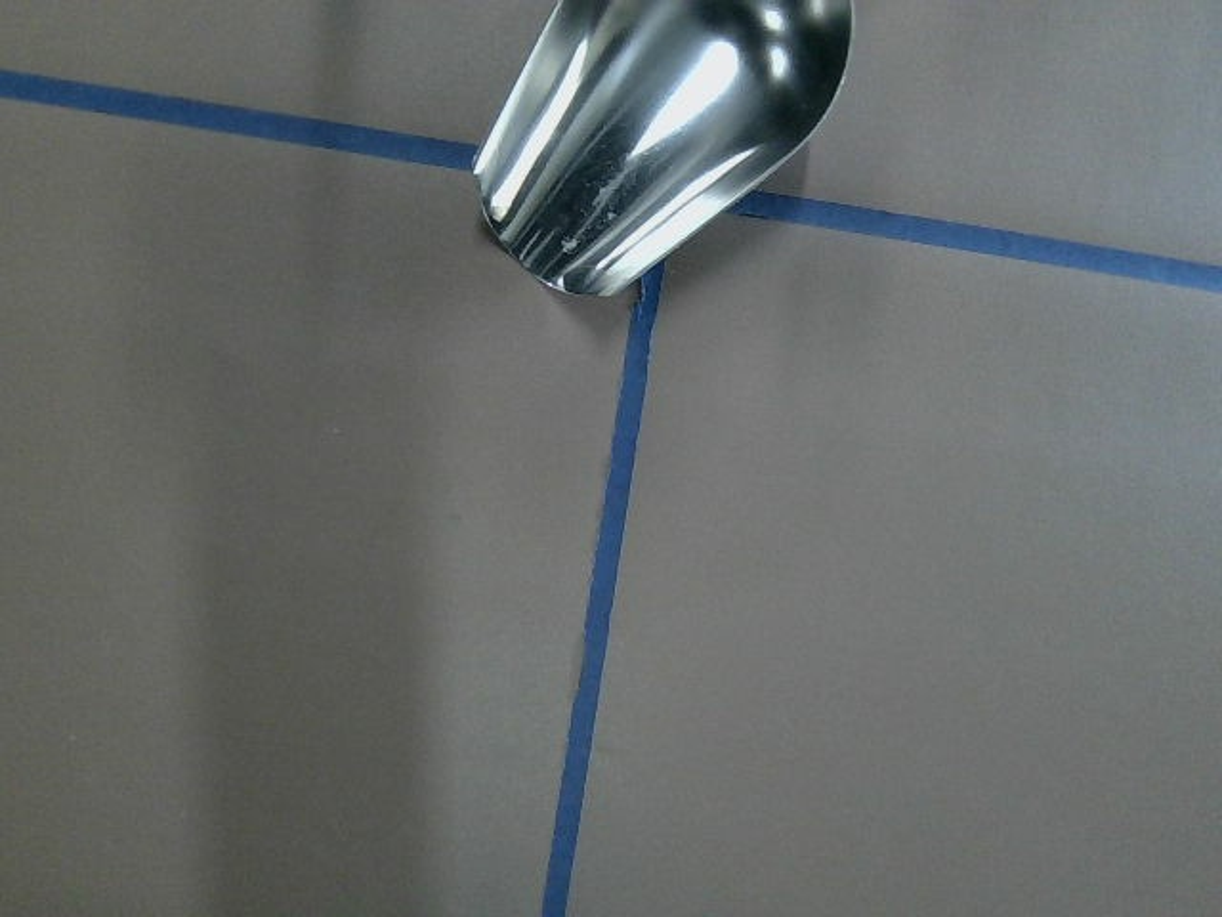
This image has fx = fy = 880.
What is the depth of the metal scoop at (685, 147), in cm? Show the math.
True span ~ 11.3 cm
Edges: (484, 147), (799, 147)
Span in pixels = 799 - 484 = 315 px
Distance = focal length * true span / span in pixels = 880 * 11.3 / 315 = 31.6 cm
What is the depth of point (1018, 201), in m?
0.35
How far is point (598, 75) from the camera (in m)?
0.31
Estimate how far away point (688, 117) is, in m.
0.32
